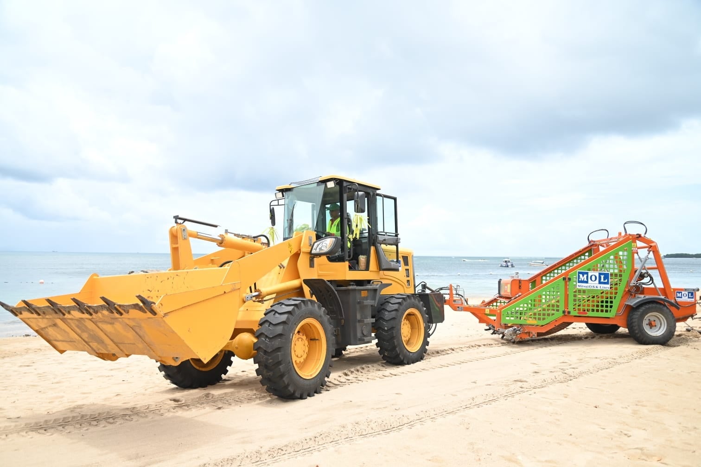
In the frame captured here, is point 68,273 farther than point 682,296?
Yes

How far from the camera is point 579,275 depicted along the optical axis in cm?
1052

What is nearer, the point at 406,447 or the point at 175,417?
the point at 406,447

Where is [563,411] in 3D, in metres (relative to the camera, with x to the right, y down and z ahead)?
(2.37, 1.98, 5.61)

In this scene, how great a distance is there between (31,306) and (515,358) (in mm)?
7464

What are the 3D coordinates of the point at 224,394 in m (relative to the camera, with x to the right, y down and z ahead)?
(-1.68, 2.14, 6.70)

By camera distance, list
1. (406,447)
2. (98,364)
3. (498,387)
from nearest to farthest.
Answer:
(406,447), (498,387), (98,364)

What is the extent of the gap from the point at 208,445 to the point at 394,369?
13.3 ft

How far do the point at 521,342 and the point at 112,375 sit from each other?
819 centimetres

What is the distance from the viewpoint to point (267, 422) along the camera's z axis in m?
5.37

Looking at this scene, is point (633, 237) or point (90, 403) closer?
point (90, 403)

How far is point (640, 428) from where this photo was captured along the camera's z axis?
507cm

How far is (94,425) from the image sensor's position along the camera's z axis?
5.45 meters

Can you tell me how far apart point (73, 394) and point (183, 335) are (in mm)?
3378

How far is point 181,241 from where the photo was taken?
6480 mm

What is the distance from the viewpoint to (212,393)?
684cm

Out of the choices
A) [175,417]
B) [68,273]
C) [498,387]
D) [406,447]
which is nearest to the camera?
[406,447]

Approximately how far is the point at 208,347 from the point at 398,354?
13.1 feet

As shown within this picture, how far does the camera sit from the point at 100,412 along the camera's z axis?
19.7ft

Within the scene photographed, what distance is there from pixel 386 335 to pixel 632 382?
3.61m

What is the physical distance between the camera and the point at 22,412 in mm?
6070

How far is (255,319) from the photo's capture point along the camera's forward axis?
6582mm

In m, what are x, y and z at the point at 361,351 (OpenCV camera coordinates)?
(0.24, 2.47, 10.53)
